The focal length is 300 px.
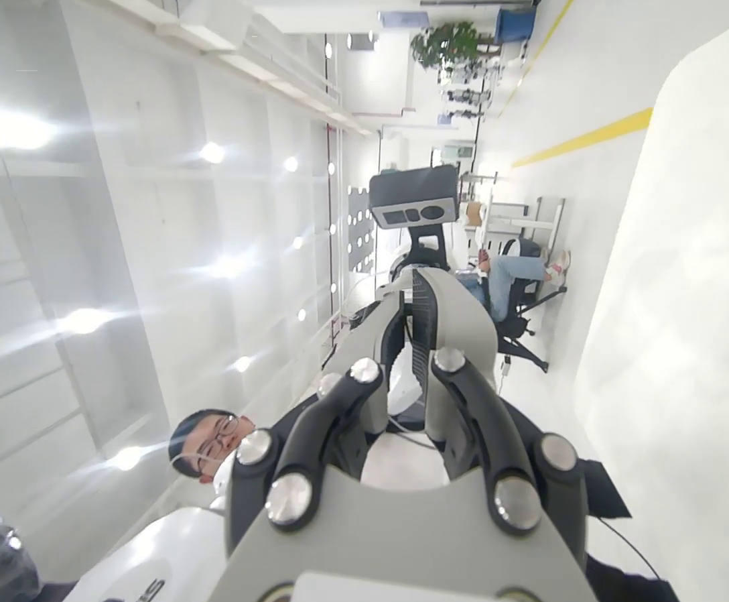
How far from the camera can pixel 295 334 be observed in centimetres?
716.7

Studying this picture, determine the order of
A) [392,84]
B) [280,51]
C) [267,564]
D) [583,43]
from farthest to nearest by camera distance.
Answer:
1. [392,84]
2. [280,51]
3. [583,43]
4. [267,564]

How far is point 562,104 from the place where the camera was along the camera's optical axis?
2.592 metres

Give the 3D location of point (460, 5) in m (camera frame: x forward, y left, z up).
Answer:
(3.980, -1.411, 4.293)

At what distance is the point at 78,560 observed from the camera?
4.084 meters

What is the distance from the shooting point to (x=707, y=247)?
0.275m

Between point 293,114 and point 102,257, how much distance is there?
14.740 ft

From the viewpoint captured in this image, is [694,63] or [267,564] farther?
[694,63]

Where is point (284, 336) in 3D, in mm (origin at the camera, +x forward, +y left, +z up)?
(6883, 1666, -751)

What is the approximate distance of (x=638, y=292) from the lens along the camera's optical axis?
37.8 centimetres

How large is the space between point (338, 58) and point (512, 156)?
16.185 ft

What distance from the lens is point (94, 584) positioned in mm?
358

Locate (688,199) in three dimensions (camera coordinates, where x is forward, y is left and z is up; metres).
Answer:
(0.307, -0.399, 0.125)

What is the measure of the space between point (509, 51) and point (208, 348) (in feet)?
22.857

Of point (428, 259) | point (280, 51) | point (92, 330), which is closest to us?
point (428, 259)

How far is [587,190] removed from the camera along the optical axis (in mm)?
1919

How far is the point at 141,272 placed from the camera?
437.8 centimetres

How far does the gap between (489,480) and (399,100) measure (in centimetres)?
843.8

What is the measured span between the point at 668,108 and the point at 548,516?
1.951ft

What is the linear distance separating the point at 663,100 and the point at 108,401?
5.554 metres

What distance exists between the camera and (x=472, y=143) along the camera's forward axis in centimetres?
695.0

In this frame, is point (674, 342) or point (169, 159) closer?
point (674, 342)

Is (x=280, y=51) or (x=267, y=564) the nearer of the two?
(x=267, y=564)
